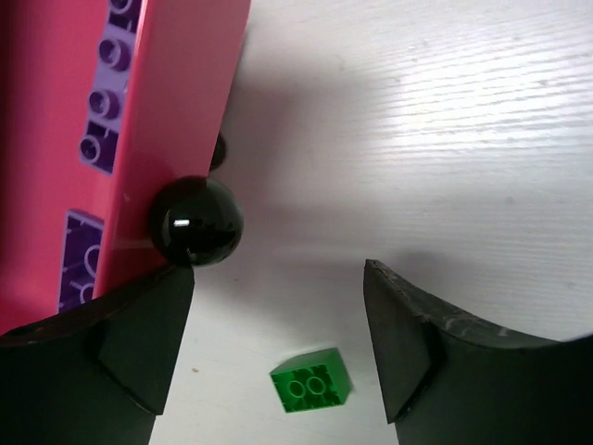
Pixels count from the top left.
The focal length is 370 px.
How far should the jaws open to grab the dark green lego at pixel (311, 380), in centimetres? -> About 4 cm across.
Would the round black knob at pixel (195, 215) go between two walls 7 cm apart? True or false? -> true
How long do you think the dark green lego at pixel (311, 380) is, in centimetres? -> It comes to about 5 cm.
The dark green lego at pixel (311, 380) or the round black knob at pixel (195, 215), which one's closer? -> The round black knob is closer to the camera.
